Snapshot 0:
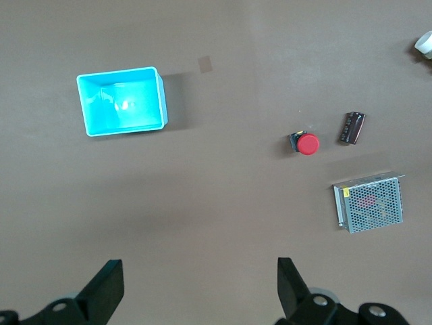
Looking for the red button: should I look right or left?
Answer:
right
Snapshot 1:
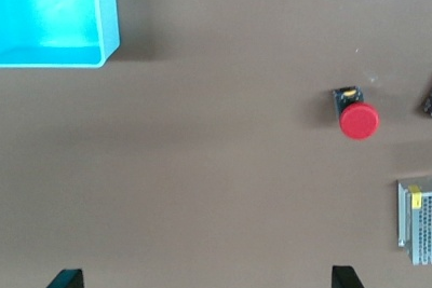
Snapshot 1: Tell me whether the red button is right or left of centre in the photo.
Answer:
right
